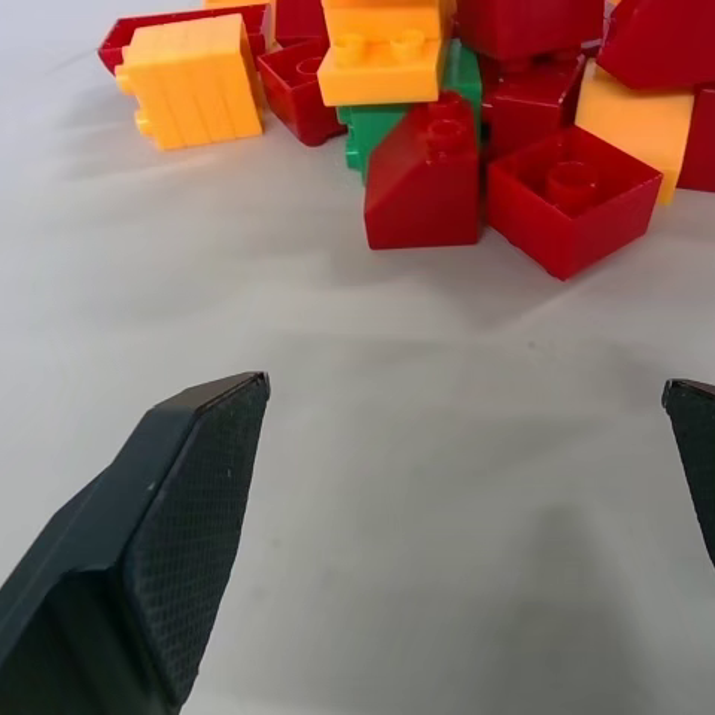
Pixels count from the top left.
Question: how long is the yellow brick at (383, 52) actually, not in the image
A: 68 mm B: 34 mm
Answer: B

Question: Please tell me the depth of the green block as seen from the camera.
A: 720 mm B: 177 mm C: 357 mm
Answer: B

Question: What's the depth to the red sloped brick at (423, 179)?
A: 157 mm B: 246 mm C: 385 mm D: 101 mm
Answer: A

